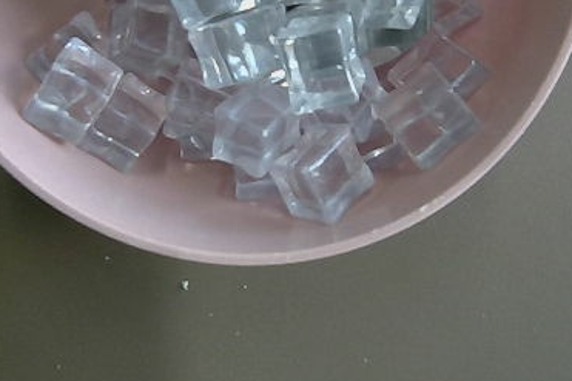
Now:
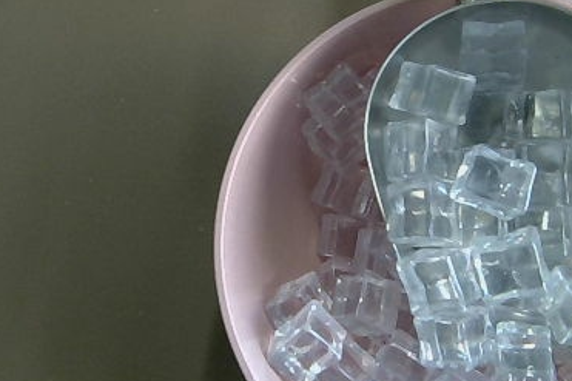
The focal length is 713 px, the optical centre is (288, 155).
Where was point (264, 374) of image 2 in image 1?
[10, 130]
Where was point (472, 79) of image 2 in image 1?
out of view
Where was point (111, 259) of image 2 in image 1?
out of view
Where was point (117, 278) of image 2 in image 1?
out of view
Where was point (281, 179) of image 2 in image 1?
out of view
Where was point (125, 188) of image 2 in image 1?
out of view
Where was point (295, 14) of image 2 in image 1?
out of view
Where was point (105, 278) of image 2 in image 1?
out of view
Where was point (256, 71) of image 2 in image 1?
out of view
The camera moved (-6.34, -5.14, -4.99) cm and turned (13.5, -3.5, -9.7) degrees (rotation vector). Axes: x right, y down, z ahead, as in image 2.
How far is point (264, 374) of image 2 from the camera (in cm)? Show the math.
In image 1: (10, 130)
Lens distortion: small
With the camera's turn undone = (10, 130) rotated by (-13.5, 3.5, 9.7) degrees = (50, 255)
Disparity in x = 50 - 264 = -214 px
Pixels from centre = 50 - 288 = -238 px
Depth = (focal length × move right - pixels from centre × move ahead) / disparity = (713 × (-6.34) - (-238) × (-4.99)) / (-214) = (-4520.42 - 1187.62) / (-214) = -5708.04 / (-214) = 26.7 cm
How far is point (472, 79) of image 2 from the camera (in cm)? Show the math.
In image 1: out of view, so can't triangulate
Depth by eye ≈ 27.6 cm
